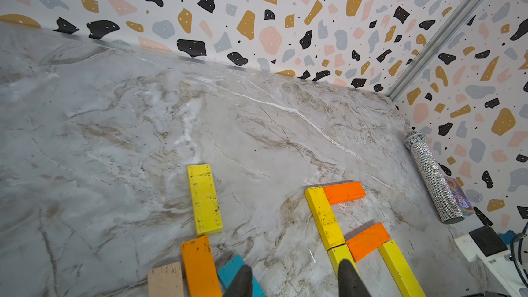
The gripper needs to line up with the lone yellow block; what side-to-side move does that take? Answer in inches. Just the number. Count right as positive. -4
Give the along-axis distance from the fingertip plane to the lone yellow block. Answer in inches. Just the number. 6
